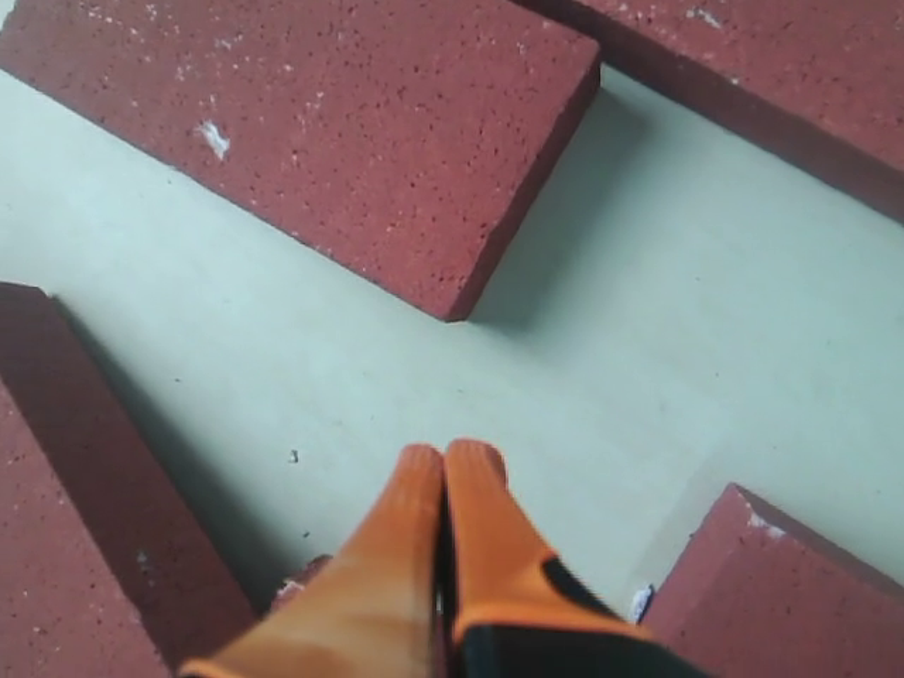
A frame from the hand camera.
**Question:** What would it take, sideways and vertically, for the arm to point at the red brick at pixel (397,130)?
1. 1.7cm left, 4.3cm down 2. 1.7cm left, 4.3cm up
**Answer:** 2. 1.7cm left, 4.3cm up

**Question:** What's the approach-axis offset to the red brick at pixel (397,130) from the fingertips?
1. 16.9cm 2. 11.8cm
**Answer:** 1. 16.9cm

